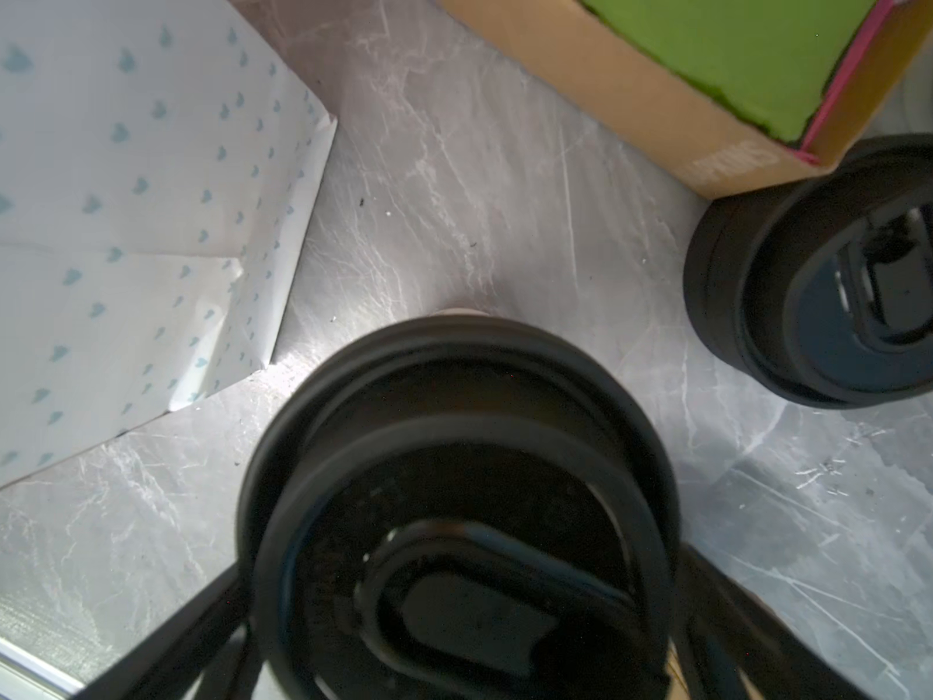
From the box seen at 714,151, the jaws are off to the left as seen in the photo.
best vertical move in the frame to get closer to the box seen at 714,151: up
Direction to move the gripper sideways, toward the green napkin seen at 757,52: right.
